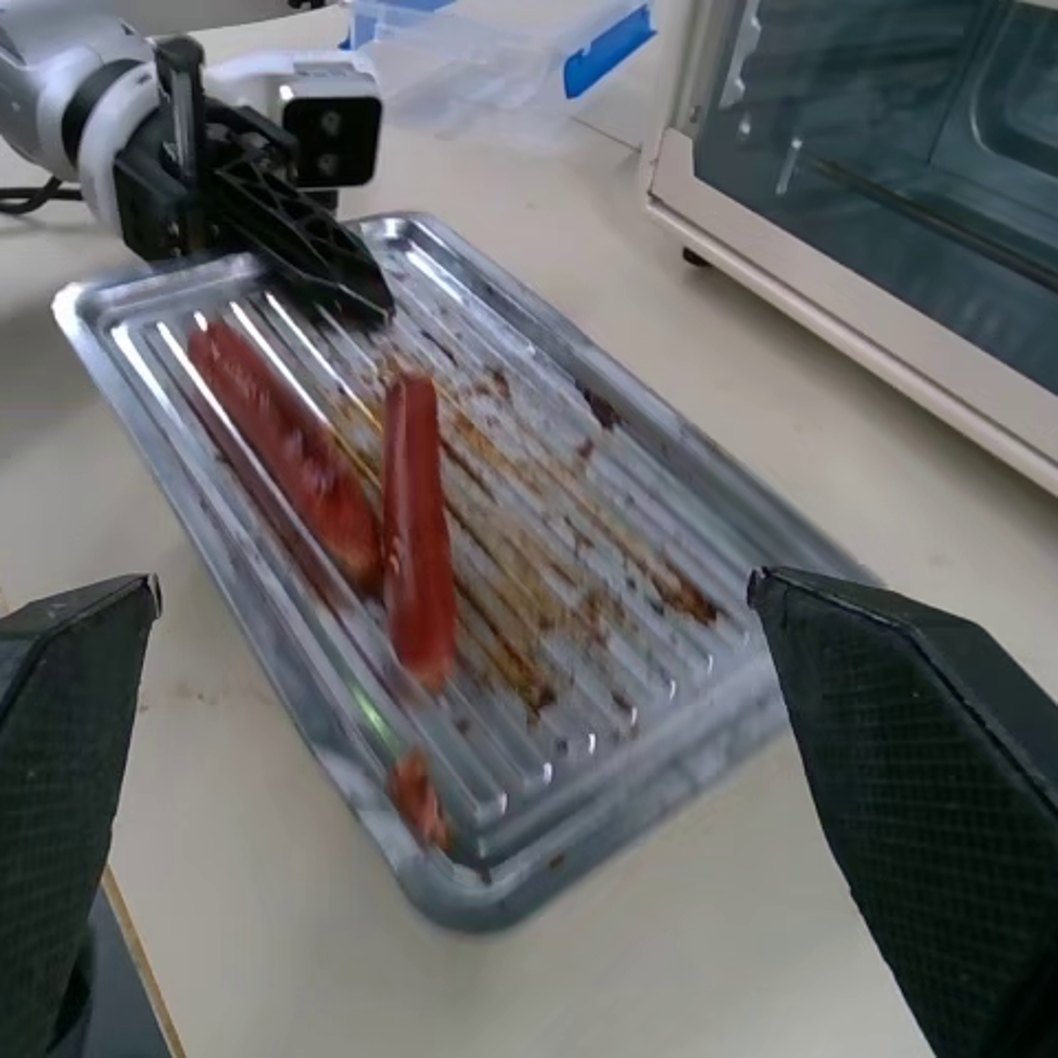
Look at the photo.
1. Set the gripper width for the sausages: how wide is it (cm)?
1.7 cm
